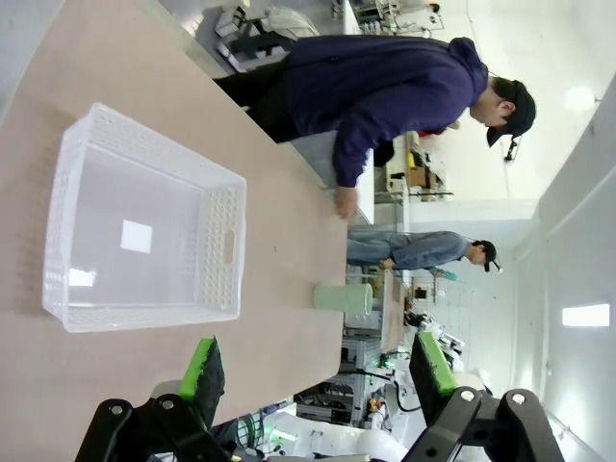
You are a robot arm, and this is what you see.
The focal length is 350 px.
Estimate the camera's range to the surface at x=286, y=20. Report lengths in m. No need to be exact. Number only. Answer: 2.0
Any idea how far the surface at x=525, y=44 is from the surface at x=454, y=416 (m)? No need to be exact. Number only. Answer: 4.9
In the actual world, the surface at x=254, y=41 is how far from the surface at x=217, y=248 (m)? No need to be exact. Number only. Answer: 2.0
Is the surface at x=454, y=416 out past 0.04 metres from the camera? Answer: Yes.
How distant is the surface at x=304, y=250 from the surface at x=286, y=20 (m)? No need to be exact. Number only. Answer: 1.7
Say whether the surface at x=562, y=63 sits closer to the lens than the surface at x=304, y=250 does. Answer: No.
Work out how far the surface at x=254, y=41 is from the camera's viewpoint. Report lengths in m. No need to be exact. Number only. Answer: 2.0
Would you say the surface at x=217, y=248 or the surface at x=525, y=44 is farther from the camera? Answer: surface at x=525, y=44
